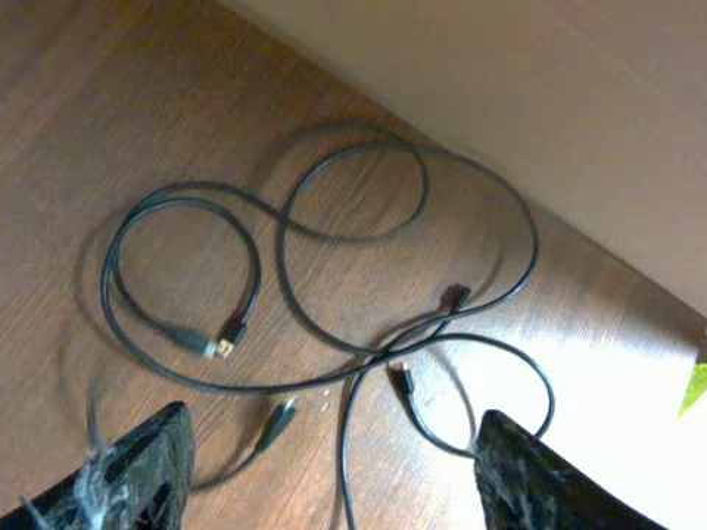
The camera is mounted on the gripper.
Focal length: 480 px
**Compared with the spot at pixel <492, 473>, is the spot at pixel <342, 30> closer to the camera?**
No

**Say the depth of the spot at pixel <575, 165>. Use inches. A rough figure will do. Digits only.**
17

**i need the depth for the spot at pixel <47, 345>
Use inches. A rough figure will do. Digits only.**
15

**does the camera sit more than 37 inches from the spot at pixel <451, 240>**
No

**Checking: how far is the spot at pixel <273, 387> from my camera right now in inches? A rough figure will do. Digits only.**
16

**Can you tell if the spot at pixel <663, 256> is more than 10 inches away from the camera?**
Yes

